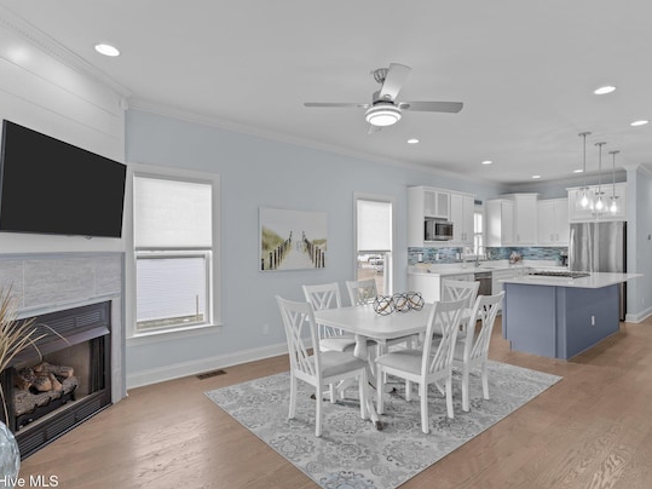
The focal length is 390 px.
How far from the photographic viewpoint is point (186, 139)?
416 centimetres

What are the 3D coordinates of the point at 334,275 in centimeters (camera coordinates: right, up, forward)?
(12, -43, 552)

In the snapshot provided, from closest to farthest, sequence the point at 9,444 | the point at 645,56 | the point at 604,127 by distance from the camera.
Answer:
the point at 9,444 → the point at 645,56 → the point at 604,127

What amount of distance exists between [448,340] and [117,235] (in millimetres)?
2932

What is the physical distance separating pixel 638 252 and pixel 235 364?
695 centimetres

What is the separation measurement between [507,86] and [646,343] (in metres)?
4.44

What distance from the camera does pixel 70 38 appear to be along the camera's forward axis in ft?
9.02

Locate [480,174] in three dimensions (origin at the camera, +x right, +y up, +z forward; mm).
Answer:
(3053, 1369, 7670)

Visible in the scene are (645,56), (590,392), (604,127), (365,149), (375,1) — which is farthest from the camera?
(365,149)

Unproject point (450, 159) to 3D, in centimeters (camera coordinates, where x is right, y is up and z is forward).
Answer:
(203, 138, 634)

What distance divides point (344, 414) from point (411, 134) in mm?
3409

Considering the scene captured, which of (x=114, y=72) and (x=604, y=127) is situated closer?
(x=114, y=72)

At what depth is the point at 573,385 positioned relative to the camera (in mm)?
3829

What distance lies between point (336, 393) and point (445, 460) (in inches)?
45.7

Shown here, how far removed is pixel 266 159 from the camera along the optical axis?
480 cm

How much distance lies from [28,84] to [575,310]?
233 inches

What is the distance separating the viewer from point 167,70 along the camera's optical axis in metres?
3.20

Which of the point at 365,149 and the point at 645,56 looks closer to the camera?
the point at 645,56

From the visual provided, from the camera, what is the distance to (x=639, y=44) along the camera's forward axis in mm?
2659

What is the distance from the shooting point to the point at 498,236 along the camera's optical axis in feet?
26.8

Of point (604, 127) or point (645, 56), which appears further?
point (604, 127)

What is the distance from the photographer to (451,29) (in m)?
2.51

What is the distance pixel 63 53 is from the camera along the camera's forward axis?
2.91 meters
